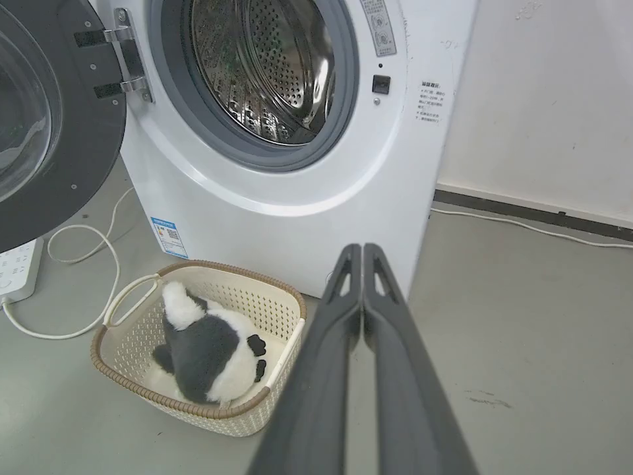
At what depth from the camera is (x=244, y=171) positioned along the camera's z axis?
0.600m

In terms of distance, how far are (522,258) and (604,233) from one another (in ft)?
1.027

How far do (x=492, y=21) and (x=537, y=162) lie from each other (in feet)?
1.290

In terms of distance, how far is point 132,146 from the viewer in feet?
2.143

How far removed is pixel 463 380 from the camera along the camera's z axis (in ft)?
1.943

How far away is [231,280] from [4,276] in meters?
0.605

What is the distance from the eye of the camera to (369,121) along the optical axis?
0.448m

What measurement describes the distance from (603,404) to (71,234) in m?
1.346

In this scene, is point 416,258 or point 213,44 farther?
point 213,44

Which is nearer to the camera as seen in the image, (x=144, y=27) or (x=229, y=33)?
(x=144, y=27)

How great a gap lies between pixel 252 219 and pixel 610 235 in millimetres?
1035

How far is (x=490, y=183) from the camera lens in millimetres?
940

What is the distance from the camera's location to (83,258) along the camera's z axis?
0.899m

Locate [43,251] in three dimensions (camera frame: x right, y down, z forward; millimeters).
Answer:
(-731, 38, 932)

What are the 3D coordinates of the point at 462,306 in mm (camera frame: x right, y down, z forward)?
(342, 162, 726)

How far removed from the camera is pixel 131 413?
1.910ft

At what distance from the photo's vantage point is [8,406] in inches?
23.74

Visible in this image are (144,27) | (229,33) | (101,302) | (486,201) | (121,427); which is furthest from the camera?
(486,201)

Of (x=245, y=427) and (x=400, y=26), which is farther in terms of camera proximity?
(x=245, y=427)

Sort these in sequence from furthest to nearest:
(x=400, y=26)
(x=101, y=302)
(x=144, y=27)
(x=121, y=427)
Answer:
(x=101, y=302)
(x=121, y=427)
(x=144, y=27)
(x=400, y=26)

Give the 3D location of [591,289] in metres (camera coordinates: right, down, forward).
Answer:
(0.696, 0.132, 0.737)

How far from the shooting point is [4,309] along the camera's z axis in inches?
30.17

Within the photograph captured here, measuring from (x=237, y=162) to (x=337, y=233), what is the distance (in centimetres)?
22.2
